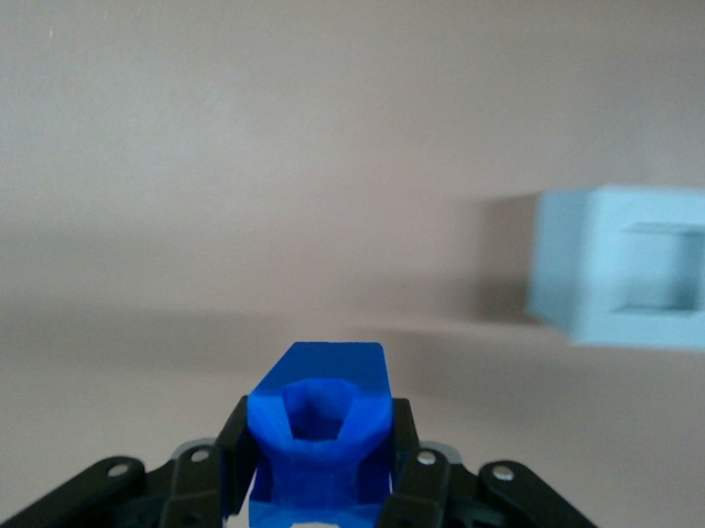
What distance is the spot at (237, 62) from the camera at?
=> The distance from the camera to the spot at (237, 62) is 30.1 centimeters.
What's the distance to the spot at (651, 204) from the camera position?
=> The camera is separated from the spot at (651, 204) by 23.3 centimeters.
What's the depth of the spot at (680, 451) in this frame?
=> From the viewpoint of this photo, the spot at (680, 451) is 33.6 centimeters away.
If I'm looking through this camera, how far away is the spot at (55, 472)?
=> The range from the camera to the spot at (55, 472) is 34.6 centimeters.
Give me the range from the camera to the spot at (61, 387).
=> The range from the camera to the spot at (61, 387) is 33.6 centimeters.
